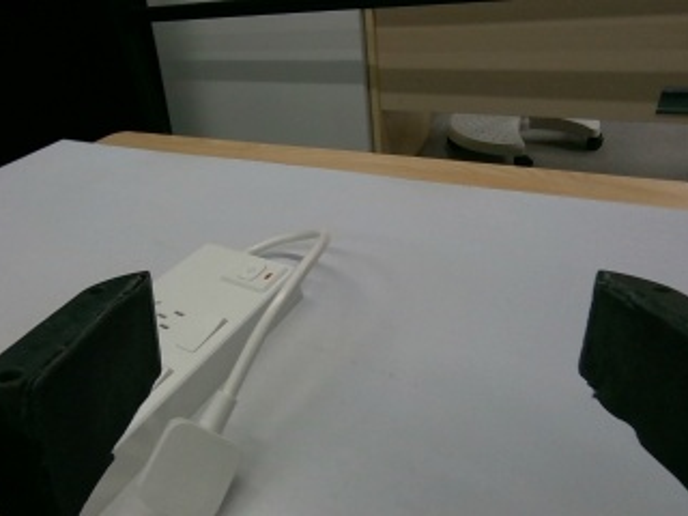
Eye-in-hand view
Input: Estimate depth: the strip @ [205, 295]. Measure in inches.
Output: 11.6
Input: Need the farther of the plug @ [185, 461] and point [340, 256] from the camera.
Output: point [340, 256]
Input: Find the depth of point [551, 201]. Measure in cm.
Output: 39.8
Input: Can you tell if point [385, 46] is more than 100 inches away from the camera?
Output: no
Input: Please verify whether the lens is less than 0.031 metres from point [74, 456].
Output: no
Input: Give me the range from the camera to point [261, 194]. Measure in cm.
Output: 46.1
